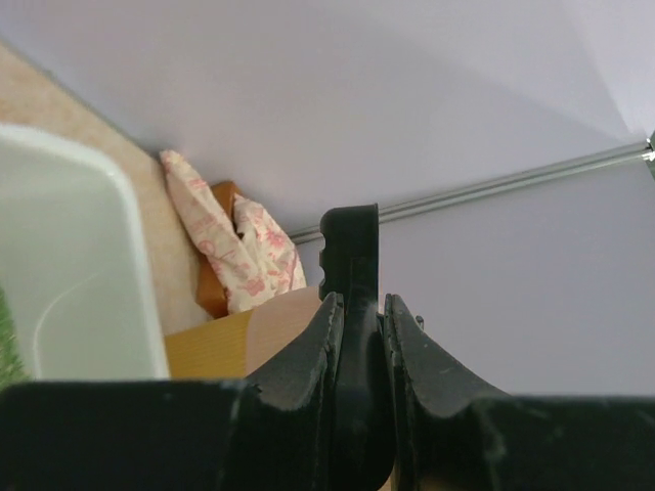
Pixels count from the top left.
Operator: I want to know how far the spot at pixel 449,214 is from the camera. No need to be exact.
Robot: 1076 mm
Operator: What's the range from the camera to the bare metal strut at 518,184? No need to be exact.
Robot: 1035 mm
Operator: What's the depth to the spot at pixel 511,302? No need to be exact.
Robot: 971 mm
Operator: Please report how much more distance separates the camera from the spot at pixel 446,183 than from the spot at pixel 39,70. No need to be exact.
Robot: 482 mm
